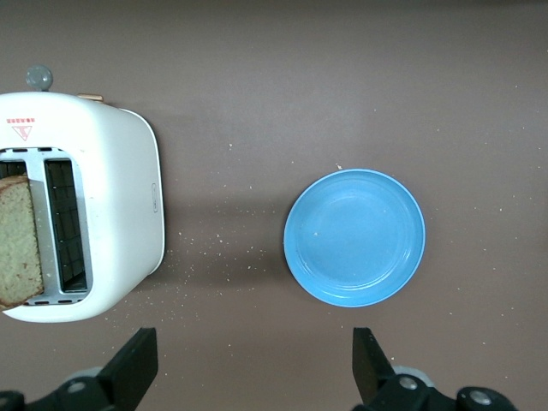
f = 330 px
**Suppose another picture is butted against this photo's left edge. Is the white toaster nearer that shared border than the opposite edge?
Options: no | yes**
yes

**Does the right half of the photo contain more or less of the white toaster than the left half?
Options: less | more**
less

